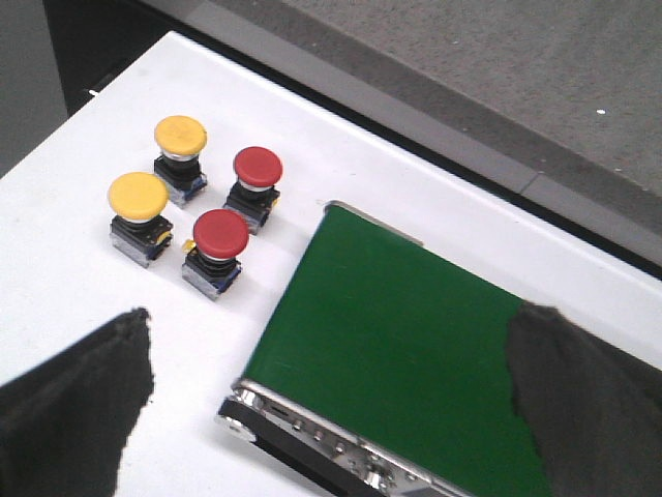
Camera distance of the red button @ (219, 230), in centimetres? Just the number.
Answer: 35
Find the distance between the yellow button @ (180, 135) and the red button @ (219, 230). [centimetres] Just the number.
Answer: 9
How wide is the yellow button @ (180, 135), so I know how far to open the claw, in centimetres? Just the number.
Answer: 4
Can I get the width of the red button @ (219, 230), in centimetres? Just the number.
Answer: 4
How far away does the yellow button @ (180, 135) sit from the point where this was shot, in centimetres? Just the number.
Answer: 38
